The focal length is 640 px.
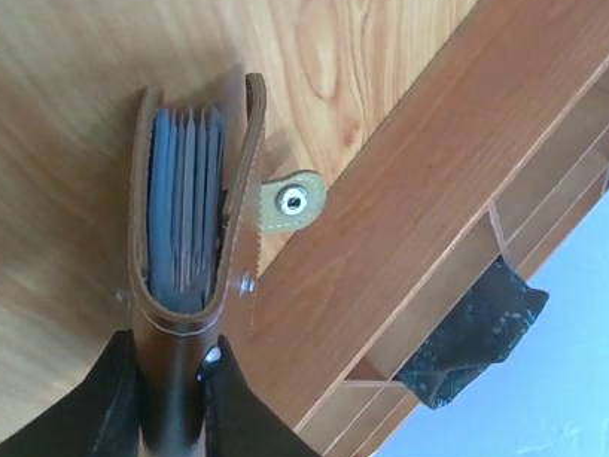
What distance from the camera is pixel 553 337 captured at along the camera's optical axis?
51.2 centimetres

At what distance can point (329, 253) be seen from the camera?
0.248m

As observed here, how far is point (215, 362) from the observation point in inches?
4.58

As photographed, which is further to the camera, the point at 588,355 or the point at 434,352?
the point at 588,355

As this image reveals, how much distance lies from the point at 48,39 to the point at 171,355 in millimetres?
64

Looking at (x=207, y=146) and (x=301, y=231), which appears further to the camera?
(x=301, y=231)

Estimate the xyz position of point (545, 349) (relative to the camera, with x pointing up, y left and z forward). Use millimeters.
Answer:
(-91, -177, 508)

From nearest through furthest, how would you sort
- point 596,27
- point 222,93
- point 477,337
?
point 222,93, point 596,27, point 477,337

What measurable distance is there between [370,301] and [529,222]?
13.0cm

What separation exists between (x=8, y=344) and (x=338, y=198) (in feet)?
0.446

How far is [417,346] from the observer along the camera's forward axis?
0.312 metres

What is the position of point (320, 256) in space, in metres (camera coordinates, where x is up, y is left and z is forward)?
(-0.011, -0.005, 0.249)

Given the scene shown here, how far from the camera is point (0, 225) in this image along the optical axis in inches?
5.26

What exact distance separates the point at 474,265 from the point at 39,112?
0.230 meters

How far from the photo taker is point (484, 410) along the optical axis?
1.626 ft

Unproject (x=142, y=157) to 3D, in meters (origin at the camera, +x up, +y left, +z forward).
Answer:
(0.014, 0.032, 0.123)

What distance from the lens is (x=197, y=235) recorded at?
12.3 centimetres

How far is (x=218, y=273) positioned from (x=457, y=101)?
152 mm

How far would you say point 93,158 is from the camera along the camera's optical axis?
14.4 centimetres

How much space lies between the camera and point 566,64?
0.235 m

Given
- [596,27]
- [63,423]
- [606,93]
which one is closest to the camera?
[63,423]

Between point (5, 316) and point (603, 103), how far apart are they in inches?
10.27
